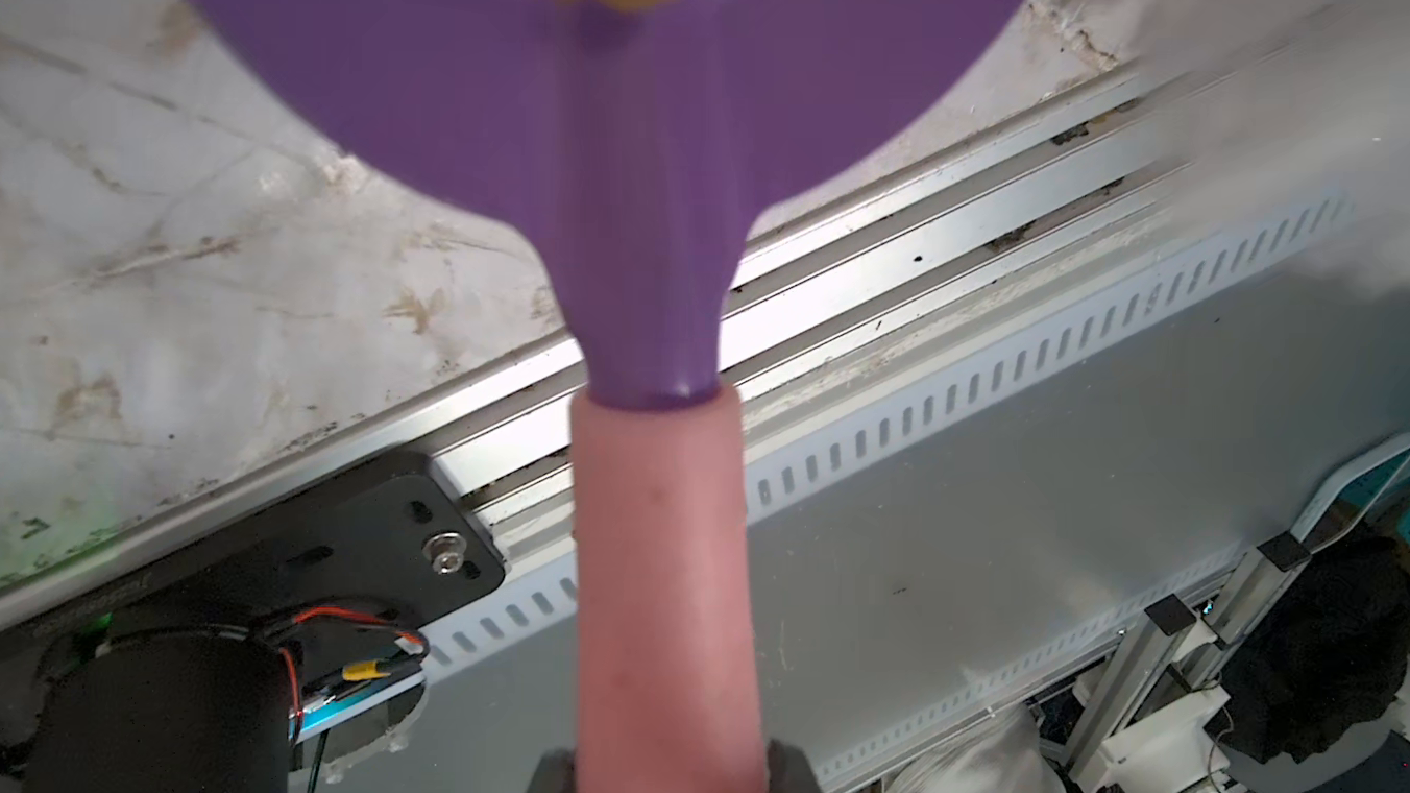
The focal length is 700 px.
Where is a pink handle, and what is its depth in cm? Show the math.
Pixel: (671, 735)
Edges: (578, 692), (756, 687)
Size in the image = √((756 − 578)² + (692 − 687)²) = 178 px
Real size ≈ 1.9 cm
Depth = focal length × real size / size in the image = 700 × 1.9 / 178 = 7.5 cm
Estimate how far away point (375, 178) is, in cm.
16.2
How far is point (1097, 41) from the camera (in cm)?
21.1
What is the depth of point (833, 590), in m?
0.37
